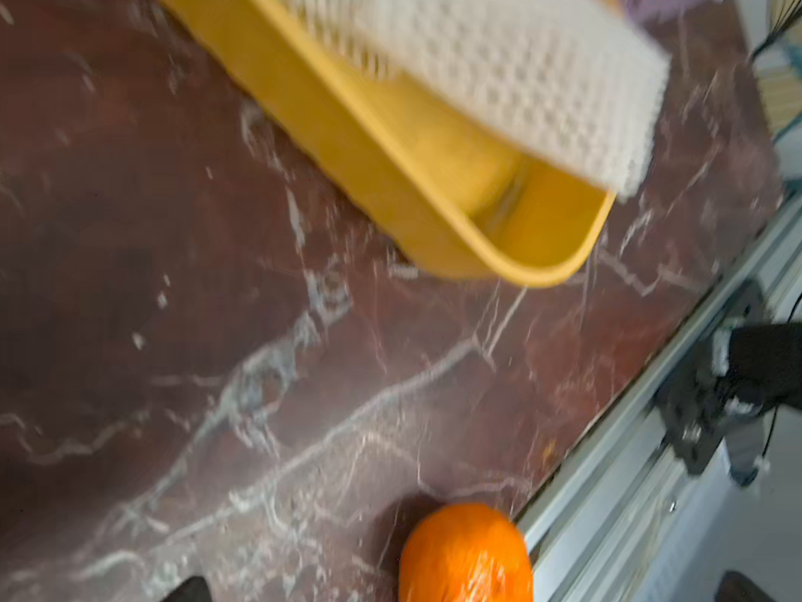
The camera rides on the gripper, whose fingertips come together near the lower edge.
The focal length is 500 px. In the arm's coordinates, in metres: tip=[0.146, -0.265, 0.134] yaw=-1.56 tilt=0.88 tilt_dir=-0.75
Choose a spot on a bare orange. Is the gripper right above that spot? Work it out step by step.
Bare orange: pixel (464, 591)
Spot straight below the gripper: (249, 487)
Error right in the image ≈ 0.068 m
Error up in the image ≈ -0.039 m
Image right, in the arm's axes = (cos(yaw), sin(yaw)) = (cos(-1.56), sin(-1.56)) = (0.011, -1.000)
Image up, in the arm's axes = (-sin(yaw), cos(yaw)) = (1.000, 0.011)
Move = error right × image right + error up × image up = 0.068 × (0.011, -1.000) + (-0.039) × (1.000, 0.011) = (-0.038, -0.068) m
Target = tip + move = (0.146, -0.265) + (-0.038, -0.068) = (0.108, -0.333) m
Distance to move = √((-0.038)² + (-0.068)²) = 0.078 m
Lined up (within 0.02 m)? 0.078 ≥ 0.02, so no
